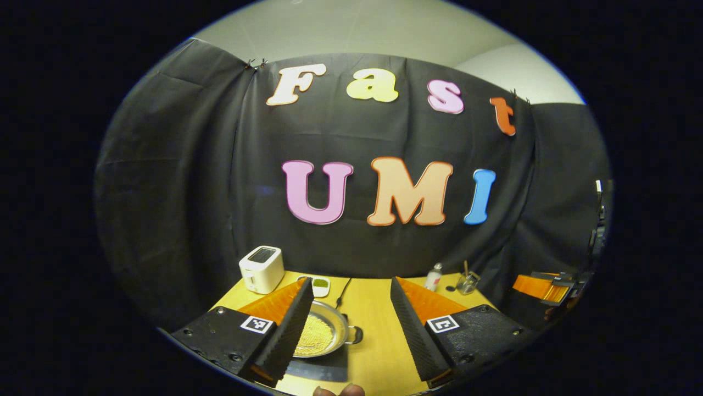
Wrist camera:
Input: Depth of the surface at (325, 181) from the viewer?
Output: 70.3 cm
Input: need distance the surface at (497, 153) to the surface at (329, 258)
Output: 98.1 cm
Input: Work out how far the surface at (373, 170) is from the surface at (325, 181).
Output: 19.9 cm
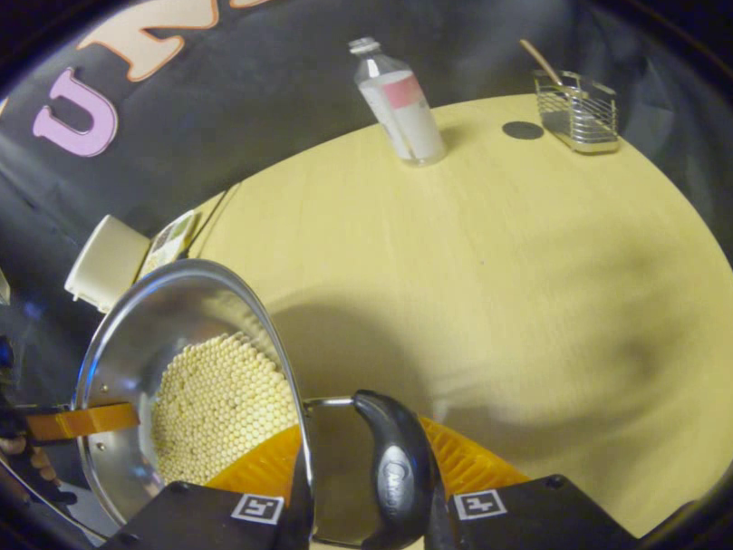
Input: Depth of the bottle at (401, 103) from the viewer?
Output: 25.7 cm
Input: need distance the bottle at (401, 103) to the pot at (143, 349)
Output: 39.0 cm
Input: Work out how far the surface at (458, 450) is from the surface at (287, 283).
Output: 27.1 cm
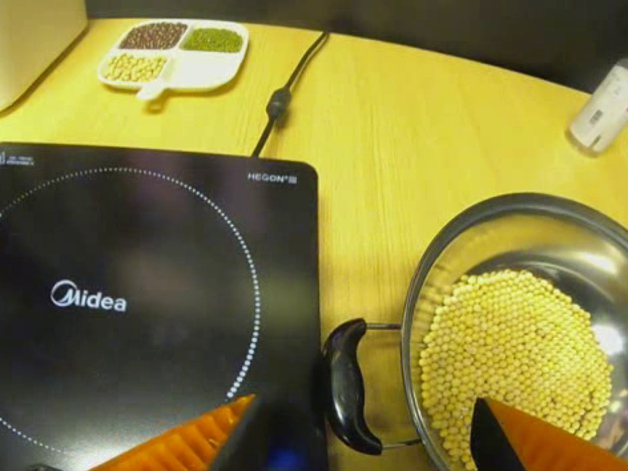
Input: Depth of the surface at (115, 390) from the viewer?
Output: 18.4 cm
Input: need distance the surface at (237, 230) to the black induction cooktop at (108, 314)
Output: 9.4 cm
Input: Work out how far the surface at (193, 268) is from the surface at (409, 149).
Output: 24.9 cm
